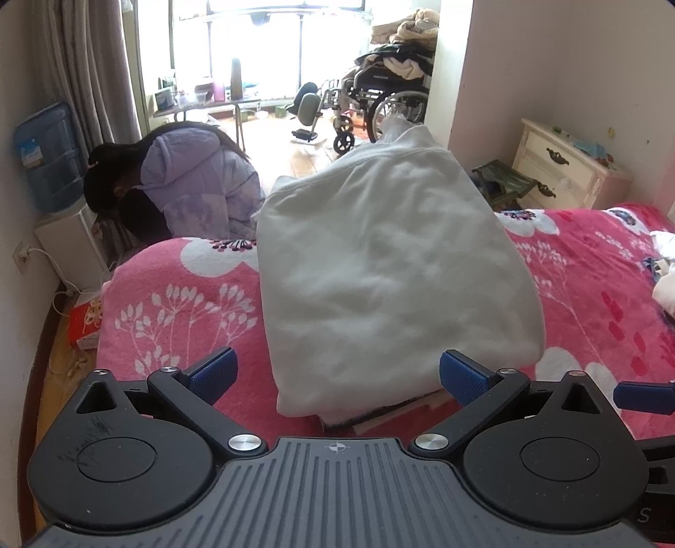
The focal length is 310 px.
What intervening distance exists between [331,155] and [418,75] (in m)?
0.71

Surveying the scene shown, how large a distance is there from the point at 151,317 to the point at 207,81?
1.39 m

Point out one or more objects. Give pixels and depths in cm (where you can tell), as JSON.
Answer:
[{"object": "wheelchair", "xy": [380, 101], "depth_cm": 160.3}, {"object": "cream nightstand", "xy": [565, 165], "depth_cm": 109.0}, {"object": "folded white garment", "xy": [388, 270], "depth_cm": 23.7}, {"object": "pink flowered bedspread", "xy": [177, 304], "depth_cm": 32.6}, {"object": "lilac jacket", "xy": [198, 181], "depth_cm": 71.0}, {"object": "water dispenser", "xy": [49, 160]}]

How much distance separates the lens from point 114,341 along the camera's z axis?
28.7 cm

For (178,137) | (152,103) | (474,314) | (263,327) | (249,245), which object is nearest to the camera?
(474,314)

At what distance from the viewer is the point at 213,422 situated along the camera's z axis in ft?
0.22

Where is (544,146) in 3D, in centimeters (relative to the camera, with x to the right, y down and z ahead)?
(95.9, -61.2, 118.0)

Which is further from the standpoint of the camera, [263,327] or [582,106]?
[582,106]

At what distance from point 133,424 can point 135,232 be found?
80.8cm

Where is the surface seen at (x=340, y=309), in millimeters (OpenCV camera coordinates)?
(0, 24, 230)

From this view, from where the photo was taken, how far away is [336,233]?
0.28 m

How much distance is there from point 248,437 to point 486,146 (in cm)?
173.7

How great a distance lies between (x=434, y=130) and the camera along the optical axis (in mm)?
1485

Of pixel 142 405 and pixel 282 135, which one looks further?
pixel 282 135

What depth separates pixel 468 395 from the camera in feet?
0.32

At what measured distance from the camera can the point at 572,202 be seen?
111.8 cm

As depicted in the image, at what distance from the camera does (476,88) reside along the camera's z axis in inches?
47.81

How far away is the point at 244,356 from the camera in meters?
0.30
